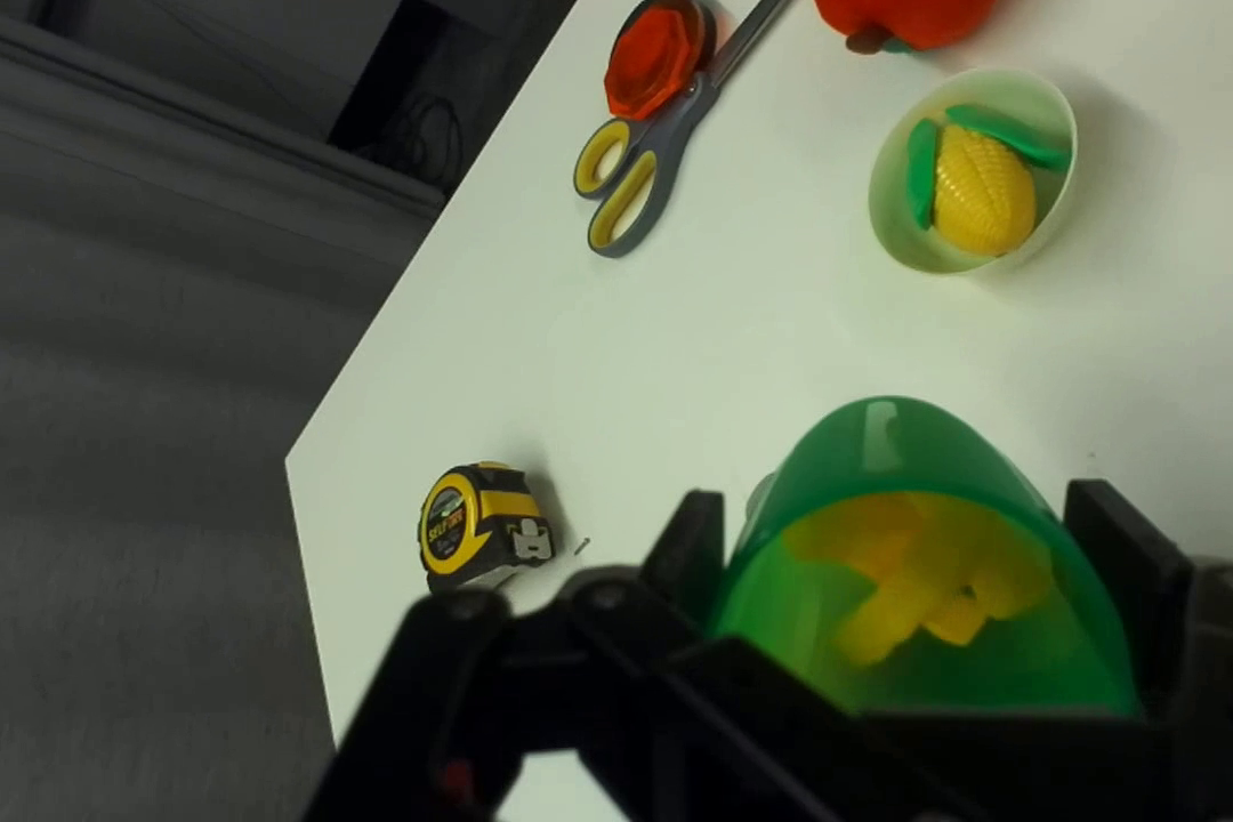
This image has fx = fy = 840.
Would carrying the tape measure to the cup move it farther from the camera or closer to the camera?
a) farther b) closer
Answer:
b)
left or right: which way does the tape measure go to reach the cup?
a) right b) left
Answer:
a)
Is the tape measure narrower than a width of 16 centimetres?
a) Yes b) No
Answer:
a)
